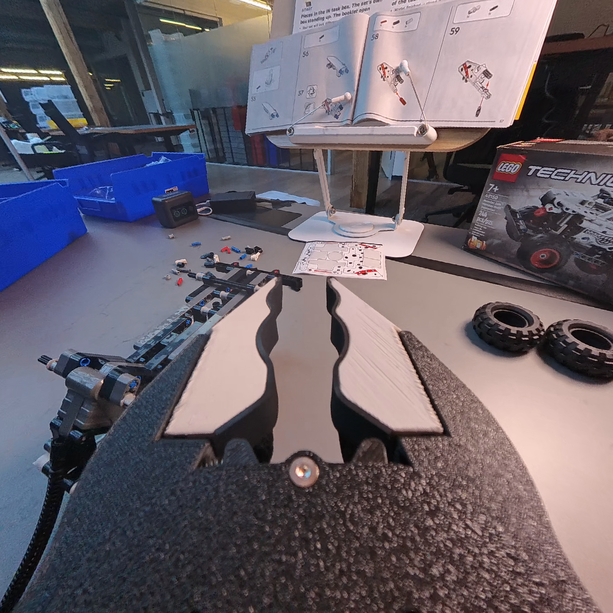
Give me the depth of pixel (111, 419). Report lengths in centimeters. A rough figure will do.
Depth: 14cm.
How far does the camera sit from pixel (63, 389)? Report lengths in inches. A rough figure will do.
It's 9in away.
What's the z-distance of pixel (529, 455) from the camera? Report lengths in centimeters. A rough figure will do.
Its depth is about 17cm.
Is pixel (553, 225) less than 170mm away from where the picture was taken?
no
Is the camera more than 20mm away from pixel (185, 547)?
yes
